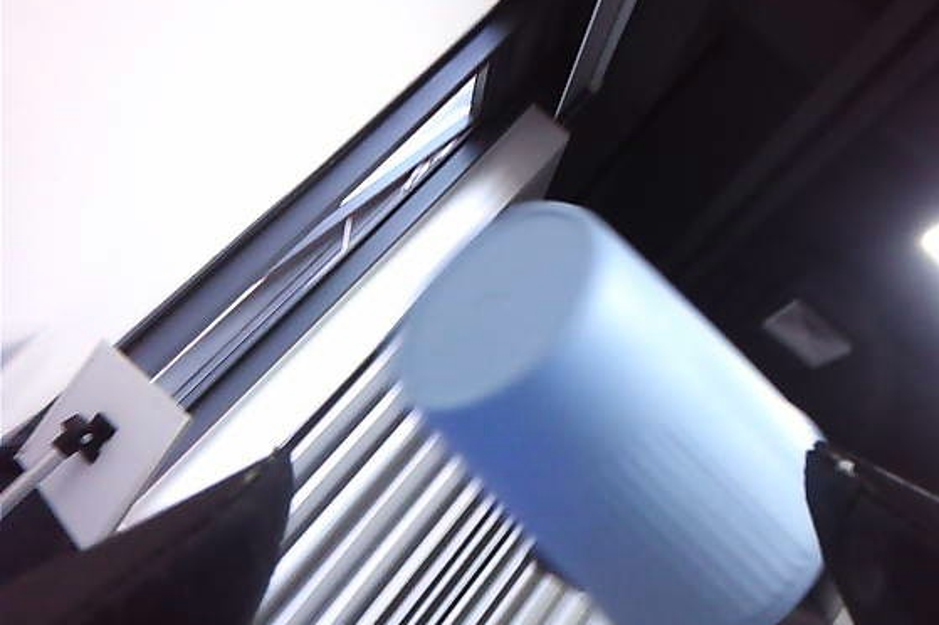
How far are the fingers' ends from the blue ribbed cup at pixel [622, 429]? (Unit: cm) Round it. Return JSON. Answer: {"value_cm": 4}
